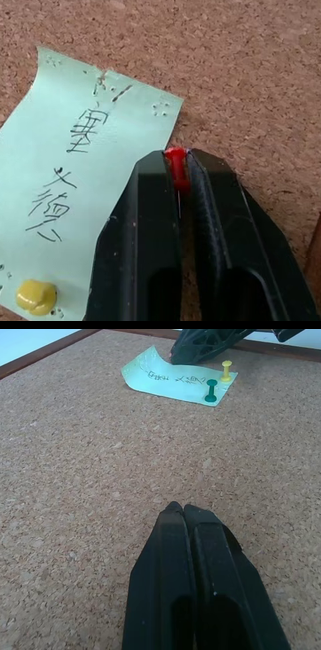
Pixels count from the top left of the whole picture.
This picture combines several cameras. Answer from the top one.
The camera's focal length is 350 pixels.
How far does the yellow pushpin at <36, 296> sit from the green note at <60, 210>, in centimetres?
About 2.3 centimetres
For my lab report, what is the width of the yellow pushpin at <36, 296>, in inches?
About 0.4 inches
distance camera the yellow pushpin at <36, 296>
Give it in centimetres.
About 8.6 centimetres
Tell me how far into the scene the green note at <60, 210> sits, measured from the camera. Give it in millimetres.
About 99 millimetres
